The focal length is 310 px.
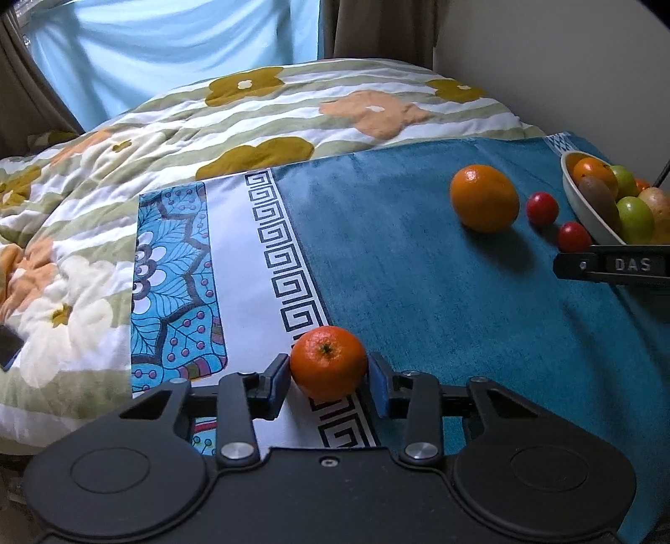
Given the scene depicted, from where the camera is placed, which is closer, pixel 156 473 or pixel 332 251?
pixel 156 473

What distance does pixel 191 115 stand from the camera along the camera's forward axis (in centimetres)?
77.2

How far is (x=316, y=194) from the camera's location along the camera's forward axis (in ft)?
0.824

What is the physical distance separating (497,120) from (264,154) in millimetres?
649

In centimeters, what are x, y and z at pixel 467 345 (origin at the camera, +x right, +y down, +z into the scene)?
(8.4, 3.4, 17.5)

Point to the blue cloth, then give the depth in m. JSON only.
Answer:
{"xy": [398, 260], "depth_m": 0.213}

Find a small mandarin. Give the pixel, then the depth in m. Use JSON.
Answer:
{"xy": [329, 362], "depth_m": 0.134}

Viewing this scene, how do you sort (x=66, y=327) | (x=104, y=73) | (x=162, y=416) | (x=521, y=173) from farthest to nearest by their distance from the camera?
(x=104, y=73)
(x=66, y=327)
(x=521, y=173)
(x=162, y=416)

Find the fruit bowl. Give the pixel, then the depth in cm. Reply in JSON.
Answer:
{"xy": [580, 201], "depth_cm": 21.6}

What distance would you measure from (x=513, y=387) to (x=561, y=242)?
5.56 inches

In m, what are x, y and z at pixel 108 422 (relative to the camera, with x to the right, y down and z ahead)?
(-0.058, 0.035, 0.061)

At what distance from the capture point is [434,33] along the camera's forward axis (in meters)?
1.008

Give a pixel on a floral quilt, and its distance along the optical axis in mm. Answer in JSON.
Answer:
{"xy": [272, 117], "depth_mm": 700}

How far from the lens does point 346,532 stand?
40mm

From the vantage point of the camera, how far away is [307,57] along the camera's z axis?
119.3cm

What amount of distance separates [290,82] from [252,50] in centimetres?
52.2

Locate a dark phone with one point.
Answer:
[9,347]

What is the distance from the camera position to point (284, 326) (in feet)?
0.603

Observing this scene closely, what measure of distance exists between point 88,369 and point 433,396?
46.1 centimetres

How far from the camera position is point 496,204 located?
197 millimetres

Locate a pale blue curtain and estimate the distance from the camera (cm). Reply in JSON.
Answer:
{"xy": [168, 46], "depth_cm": 88.6}

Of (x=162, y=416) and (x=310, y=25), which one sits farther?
(x=310, y=25)

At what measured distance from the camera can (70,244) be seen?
0.504 m
